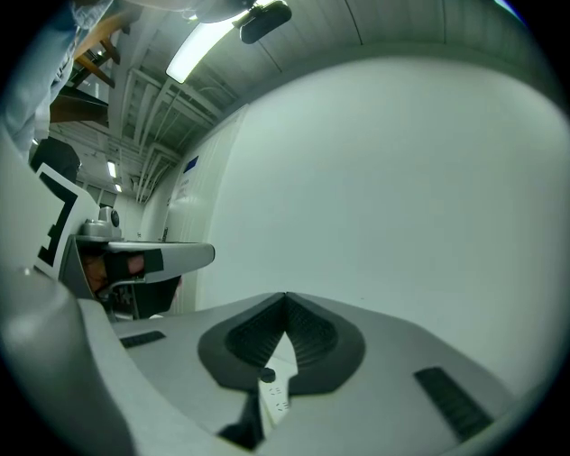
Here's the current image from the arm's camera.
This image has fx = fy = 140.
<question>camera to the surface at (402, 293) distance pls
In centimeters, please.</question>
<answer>20.1</answer>
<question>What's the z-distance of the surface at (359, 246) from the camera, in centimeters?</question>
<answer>26.7</answer>
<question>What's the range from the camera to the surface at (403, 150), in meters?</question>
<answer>0.254</answer>
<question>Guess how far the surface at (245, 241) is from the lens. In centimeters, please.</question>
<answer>42.1</answer>
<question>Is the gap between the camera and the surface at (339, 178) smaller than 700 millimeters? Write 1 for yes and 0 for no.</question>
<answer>1</answer>
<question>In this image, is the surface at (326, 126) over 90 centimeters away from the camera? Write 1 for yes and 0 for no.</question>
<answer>0</answer>
